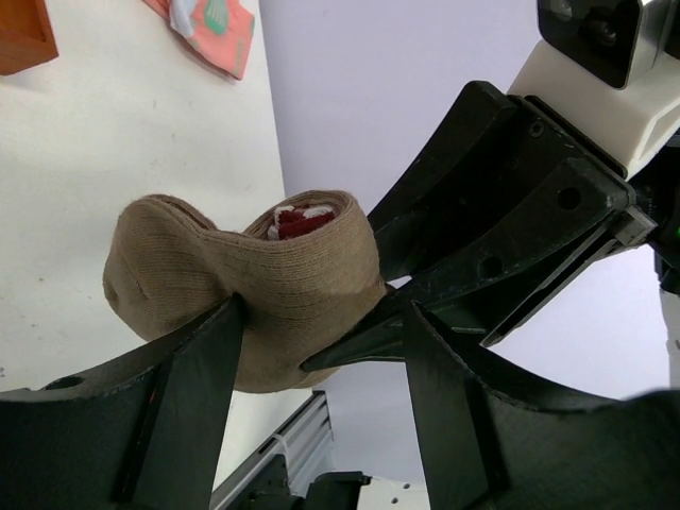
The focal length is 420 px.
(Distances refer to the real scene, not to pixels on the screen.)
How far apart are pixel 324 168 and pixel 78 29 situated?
1.372 feet

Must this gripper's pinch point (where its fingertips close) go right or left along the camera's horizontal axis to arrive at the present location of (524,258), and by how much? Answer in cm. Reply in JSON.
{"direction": "right", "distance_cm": 6.7}

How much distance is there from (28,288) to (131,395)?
266 mm

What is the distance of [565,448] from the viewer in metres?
0.048

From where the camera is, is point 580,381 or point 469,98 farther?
point 580,381

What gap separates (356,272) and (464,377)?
2.25 inches

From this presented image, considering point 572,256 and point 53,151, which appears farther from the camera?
point 53,151

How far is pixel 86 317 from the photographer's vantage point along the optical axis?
31.3cm

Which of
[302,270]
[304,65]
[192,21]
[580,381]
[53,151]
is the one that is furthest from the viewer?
[304,65]

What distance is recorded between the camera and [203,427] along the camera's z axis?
10.7cm

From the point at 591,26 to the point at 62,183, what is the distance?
1.109 feet

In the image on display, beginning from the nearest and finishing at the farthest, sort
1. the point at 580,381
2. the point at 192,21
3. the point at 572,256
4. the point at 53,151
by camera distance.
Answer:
the point at 572,256
the point at 53,151
the point at 192,21
the point at 580,381

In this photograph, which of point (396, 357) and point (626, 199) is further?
point (396, 357)

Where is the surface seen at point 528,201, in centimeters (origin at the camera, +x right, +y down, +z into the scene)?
(6.3, -1.9, 13.7)

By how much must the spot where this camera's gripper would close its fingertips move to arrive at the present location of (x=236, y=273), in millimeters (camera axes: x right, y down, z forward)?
(-24, -13, -28)

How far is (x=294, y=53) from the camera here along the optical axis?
28.17 inches

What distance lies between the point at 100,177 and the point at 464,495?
36.2 centimetres

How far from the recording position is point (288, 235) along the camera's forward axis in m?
0.131

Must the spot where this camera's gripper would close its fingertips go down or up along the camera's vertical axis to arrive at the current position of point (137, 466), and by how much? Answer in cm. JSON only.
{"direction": "down", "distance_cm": 2.0}

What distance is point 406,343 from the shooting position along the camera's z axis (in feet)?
0.462

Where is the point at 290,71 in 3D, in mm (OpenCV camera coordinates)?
(-83, -323, 720)

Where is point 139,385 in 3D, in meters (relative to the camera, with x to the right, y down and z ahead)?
(-0.036, 0.023, 0.075)

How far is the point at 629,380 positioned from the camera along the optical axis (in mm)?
587

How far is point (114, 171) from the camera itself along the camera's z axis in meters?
0.356

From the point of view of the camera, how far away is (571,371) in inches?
24.00

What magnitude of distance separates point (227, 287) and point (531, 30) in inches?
26.00

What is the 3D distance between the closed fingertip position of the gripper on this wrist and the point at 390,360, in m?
0.049
